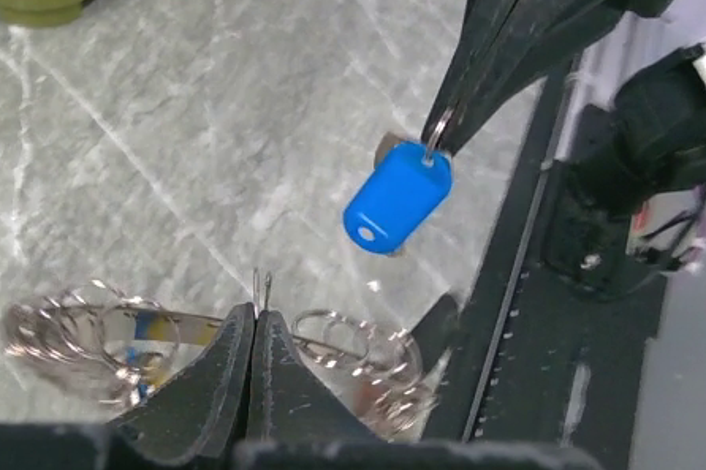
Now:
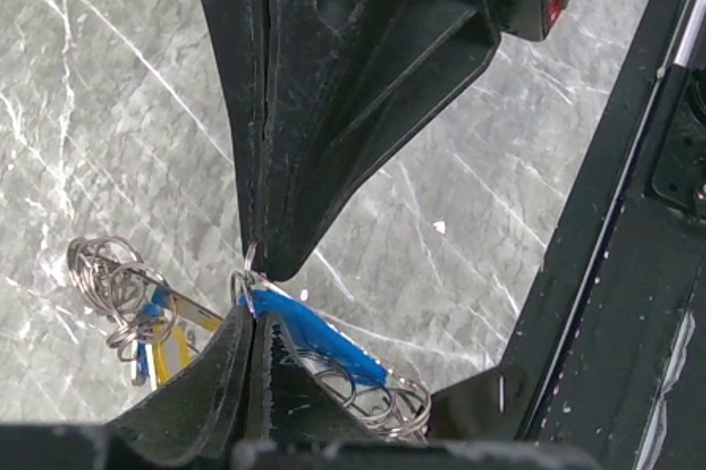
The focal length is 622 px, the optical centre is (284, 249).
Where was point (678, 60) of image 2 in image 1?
[558, 157]
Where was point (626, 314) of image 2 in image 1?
[531, 365]
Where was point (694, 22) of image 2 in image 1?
[567, 128]
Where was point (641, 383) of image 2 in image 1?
[548, 426]
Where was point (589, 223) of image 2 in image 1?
[497, 287]
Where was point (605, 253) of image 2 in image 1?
[513, 313]
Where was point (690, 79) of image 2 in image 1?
[569, 171]
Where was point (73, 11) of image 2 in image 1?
[32, 73]
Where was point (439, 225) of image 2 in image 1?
[372, 284]
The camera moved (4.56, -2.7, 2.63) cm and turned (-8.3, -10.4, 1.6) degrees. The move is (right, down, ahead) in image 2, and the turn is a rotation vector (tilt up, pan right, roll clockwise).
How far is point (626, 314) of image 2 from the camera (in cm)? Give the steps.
In image 1: (531, 365)
Lens distortion: small
Without the rotation = (531, 365) rotated by (8.3, 10.4, -1.6) degrees = (670, 271)
Parallax in x = 670 − 626 = 44 px
Pixels from centre = 670 − 284 = 386 px
Depth = (focal length × move right − pixels from centre × move ahead) ÷ parallax = (622 × 4.56 − 386 × 2.63) ÷ 44 = (2836.32 − 1015.18) ÷ 44 = 1821.14 ÷ 44 = 41.4 cm
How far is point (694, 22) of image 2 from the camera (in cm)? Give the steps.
In image 1: (567, 128)
Lens distortion: small
Without the rotation = (567, 128) rotated by (8.3, 10.4, -1.6) degrees = (729, 0)
Parallax in x = 729 − 694 = 35 px
Pixels from centre = 729 − 284 = 445 px
Depth = (focal length × move right − pixels from centre × move ahead) ÷ parallax = (622 × 4.56 − 445 × 2.63) ÷ 35 = (2836.32 − 1170.35) ÷ 35 = 1665.97 ÷ 35 = 47.6 cm
